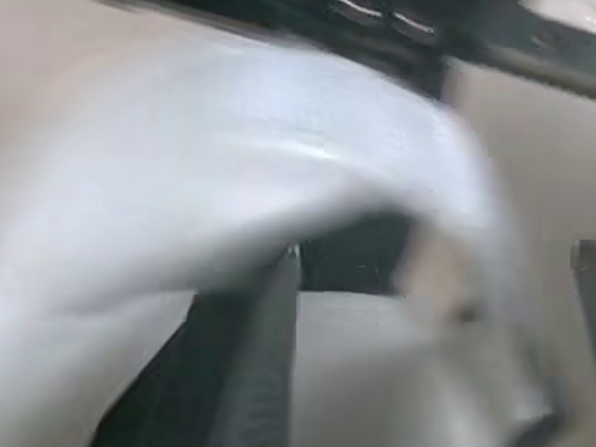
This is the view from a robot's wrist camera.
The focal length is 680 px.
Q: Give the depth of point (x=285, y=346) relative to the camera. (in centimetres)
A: Roughly 8.1 centimetres.
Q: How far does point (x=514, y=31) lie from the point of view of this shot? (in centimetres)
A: About 12.3 centimetres.
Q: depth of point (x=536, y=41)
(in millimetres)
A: It's about 123 millimetres away.
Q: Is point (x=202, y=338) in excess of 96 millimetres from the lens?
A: No
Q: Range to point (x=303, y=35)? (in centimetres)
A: I'd estimate 13.0 centimetres.
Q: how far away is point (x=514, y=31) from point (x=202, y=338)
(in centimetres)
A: It's about 8.6 centimetres.
